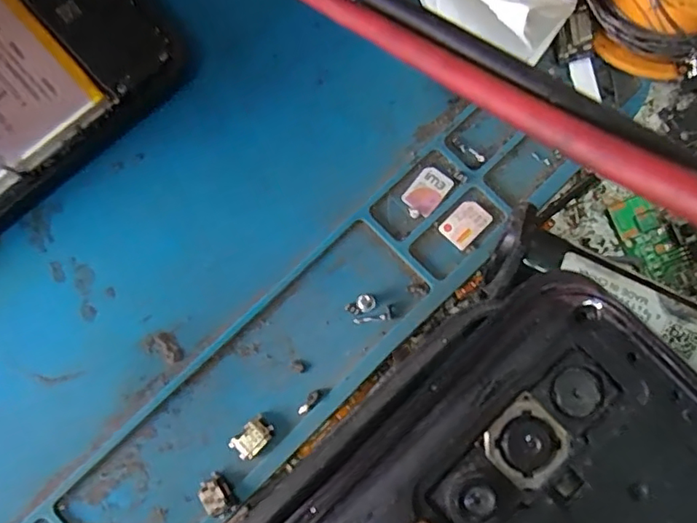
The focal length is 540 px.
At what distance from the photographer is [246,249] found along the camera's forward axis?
14.5 cm

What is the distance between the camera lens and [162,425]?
0.136 meters

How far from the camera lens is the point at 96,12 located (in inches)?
5.87

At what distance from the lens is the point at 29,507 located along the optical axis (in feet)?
0.440

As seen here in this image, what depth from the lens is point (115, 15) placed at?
149mm

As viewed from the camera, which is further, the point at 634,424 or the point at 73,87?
the point at 73,87

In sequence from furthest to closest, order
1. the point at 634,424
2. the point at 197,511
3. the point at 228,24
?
the point at 228,24 → the point at 197,511 → the point at 634,424

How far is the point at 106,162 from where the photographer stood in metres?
0.150

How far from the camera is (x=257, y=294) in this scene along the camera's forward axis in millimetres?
140

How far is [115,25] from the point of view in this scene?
14.8cm

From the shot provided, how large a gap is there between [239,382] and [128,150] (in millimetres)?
69

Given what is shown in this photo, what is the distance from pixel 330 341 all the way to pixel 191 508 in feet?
0.167

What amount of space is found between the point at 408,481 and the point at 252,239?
9.3cm

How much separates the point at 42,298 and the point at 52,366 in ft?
0.057

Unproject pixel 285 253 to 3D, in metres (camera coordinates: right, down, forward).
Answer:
(-0.016, -0.002, 0.142)

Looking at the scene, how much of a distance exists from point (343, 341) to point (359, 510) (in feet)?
0.234

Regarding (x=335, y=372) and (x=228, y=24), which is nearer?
(x=335, y=372)

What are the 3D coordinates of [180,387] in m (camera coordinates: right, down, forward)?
(-0.041, 0.031, 0.137)

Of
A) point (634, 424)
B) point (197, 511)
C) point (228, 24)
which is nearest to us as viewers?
point (634, 424)

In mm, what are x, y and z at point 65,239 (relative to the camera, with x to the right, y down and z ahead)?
(-73, -6, 147)

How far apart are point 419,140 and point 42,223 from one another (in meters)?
0.101

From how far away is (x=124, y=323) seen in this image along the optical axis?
141 mm
